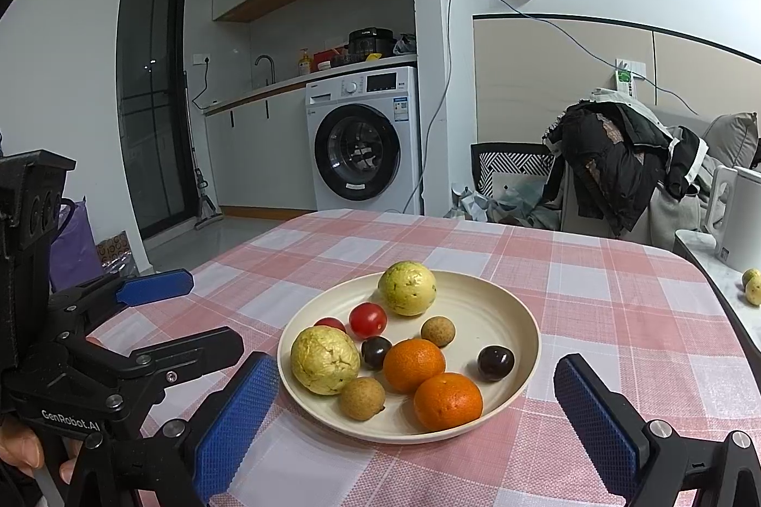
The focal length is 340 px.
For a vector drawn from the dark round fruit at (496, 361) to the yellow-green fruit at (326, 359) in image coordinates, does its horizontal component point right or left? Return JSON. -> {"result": "left"}
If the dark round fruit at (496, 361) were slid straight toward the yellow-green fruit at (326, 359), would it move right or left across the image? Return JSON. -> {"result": "left"}
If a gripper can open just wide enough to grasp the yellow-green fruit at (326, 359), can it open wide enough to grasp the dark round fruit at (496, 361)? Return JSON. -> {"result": "yes"}
